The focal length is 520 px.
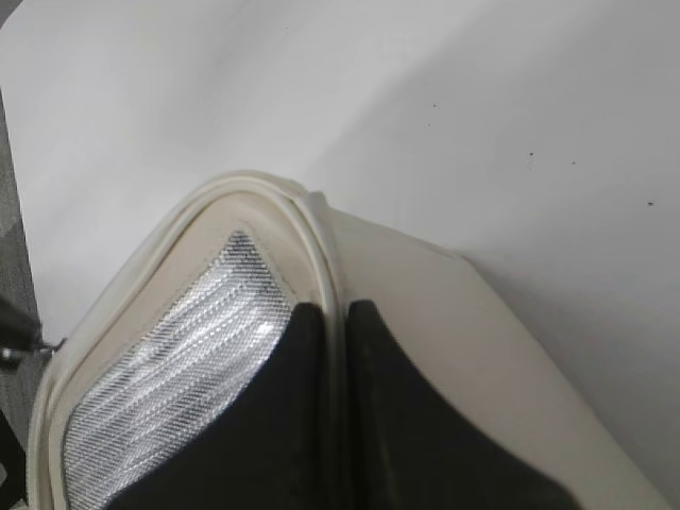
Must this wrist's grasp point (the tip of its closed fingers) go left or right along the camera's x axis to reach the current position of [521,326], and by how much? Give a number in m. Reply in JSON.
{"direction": "right", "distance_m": 0.079}

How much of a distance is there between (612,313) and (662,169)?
0.208ft

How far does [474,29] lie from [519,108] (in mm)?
55

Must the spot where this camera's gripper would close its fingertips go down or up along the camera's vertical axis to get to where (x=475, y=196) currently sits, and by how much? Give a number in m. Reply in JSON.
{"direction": "up", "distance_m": 0.045}

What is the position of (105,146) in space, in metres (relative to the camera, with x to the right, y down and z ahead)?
(-0.191, -0.072, 0.424)

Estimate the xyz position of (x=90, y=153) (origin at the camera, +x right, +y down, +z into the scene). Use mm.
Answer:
(-207, -68, 432)

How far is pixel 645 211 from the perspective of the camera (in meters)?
0.217

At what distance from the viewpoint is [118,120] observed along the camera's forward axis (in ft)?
1.388

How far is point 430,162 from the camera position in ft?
0.893

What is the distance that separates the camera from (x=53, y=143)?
1.525 ft

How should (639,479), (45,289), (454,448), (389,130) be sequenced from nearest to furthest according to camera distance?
1. (454,448)
2. (639,479)
3. (389,130)
4. (45,289)

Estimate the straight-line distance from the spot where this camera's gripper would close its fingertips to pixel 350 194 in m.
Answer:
0.179

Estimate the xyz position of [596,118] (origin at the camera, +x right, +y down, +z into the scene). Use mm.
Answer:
(114, -53, 236)

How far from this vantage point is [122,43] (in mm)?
446

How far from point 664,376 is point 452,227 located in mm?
106

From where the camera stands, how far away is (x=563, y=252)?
0.229m

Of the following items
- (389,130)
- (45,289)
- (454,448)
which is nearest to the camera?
(454,448)

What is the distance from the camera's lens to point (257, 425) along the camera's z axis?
7.3 centimetres

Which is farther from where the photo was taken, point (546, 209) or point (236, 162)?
point (236, 162)

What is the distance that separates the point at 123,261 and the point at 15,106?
259 mm

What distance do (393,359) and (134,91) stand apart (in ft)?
1.309

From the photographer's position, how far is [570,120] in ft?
0.792

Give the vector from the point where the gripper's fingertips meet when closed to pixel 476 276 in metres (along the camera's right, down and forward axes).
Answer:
(0.062, -0.007, 0.117)

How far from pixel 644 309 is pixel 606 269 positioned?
2.1 centimetres

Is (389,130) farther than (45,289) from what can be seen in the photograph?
No

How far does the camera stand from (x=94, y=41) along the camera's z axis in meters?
0.471
